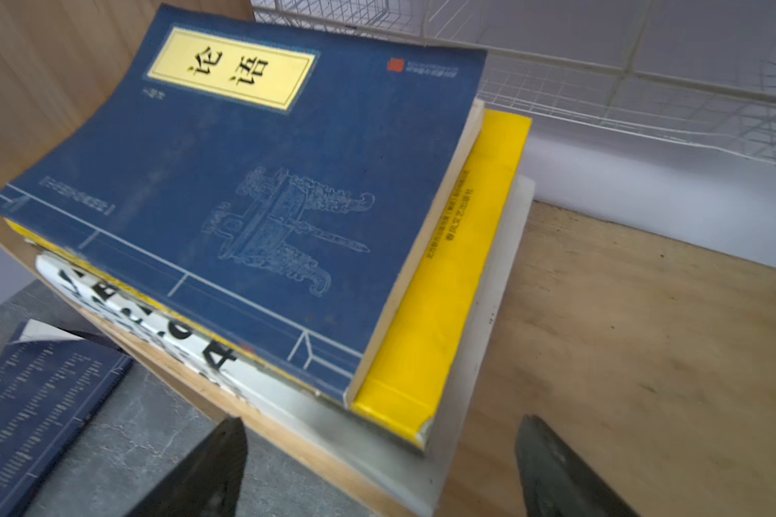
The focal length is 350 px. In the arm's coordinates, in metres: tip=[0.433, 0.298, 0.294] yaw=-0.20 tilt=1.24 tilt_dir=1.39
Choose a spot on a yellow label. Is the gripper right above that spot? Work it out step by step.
Yellow label: at (225, 66)
Going straight down, the gripper lands at: (380, 462)
Offset right in the picture ≈ -0.072 m
Offset up in the picture ≈ 0.148 m
Picture right, in the arm's axes = (cos(yaw), sin(yaw)) = (cos(-0.20), sin(-0.20)) = (0.980, -0.199)
Picture up, in the arm's axes = (-sin(yaw), cos(yaw)) = (0.199, 0.980)
Move = offset right × picture right + offset up × picture up = -0.072 × (0.980, -0.199) + 0.148 × (0.199, 0.980) = (-0.041, 0.159) m
Target = tip + move = (0.433, 0.298) + (-0.041, 0.159) = (0.392, 0.457) m
Length of the move = √((-0.041)² + 0.159²) = 0.164 m
Lined up (within 0.02 m)? 0.164 ≥ 0.02, so no
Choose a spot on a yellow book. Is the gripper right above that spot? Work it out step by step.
Yellow book: at (399, 394)
Going straight down, the gripper lands at: (380, 462)
Offset right in the picture ≈ 0.007 m
Offset up in the picture ≈ 0.010 m
Picture right, in the arm's axes = (cos(yaw), sin(yaw)) = (cos(-0.20), sin(-0.20)) = (0.980, -0.199)
Picture up, in the arm's axes = (-sin(yaw), cos(yaw)) = (0.199, 0.980)
Move = offset right × picture right + offset up × picture up = 0.007 × (0.980, -0.199) + 0.010 × (0.199, 0.980) = (0.009, 0.008) m
Target = tip + move = (0.433, 0.298) + (0.009, 0.008) = (0.442, 0.306) m
Length of the move = √(0.009² + 0.008²) = 0.012 m
Lined up (within 0.02 m)? 0.012 < 0.02, so yes
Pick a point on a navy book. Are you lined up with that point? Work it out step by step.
Navy book: at (249, 186)
Going straight down, the gripper lands at: (380, 462)
Offset right in the picture ≈ -0.049 m
Offset up in the picture ≈ 0.081 m
Picture right, in the arm's axes = (cos(yaw), sin(yaw)) = (cos(-0.20), sin(-0.20)) = (0.980, -0.199)
Picture up, in the arm's axes = (-sin(yaw), cos(yaw)) = (0.199, 0.980)
Move = offset right × picture right + offset up × picture up = -0.049 × (0.980, -0.199) + 0.081 × (0.199, 0.980) = (-0.032, 0.089) m
Target = tip + move = (0.433, 0.298) + (-0.032, 0.089) = (0.401, 0.387) m
Length of the move = √((-0.032)² + 0.089²) = 0.095 m
Lined up (within 0.02 m)? 0.095 ≥ 0.02, so no
